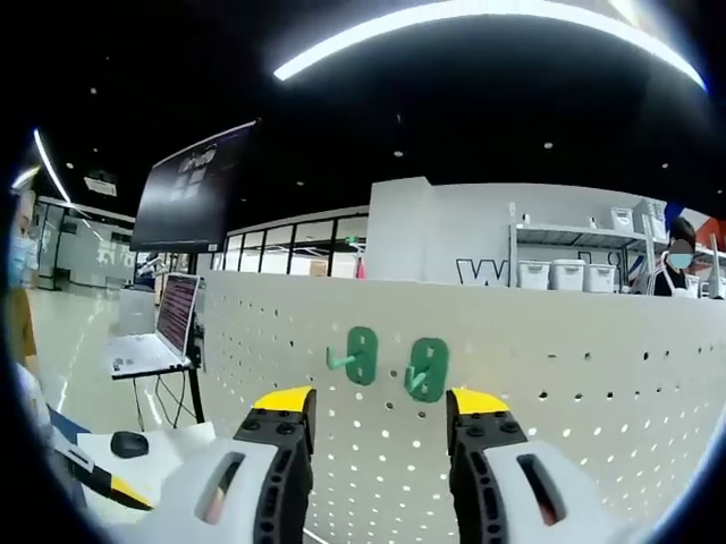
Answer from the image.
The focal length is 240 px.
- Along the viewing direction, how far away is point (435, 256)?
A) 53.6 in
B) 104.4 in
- B)
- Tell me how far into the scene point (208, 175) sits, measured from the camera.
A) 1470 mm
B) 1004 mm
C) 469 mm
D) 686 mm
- C)
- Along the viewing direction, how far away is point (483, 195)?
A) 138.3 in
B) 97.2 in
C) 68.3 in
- B)
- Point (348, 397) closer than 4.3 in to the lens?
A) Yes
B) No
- B)
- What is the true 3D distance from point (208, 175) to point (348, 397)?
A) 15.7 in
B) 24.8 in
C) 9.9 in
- B)
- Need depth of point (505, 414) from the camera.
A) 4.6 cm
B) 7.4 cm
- B)
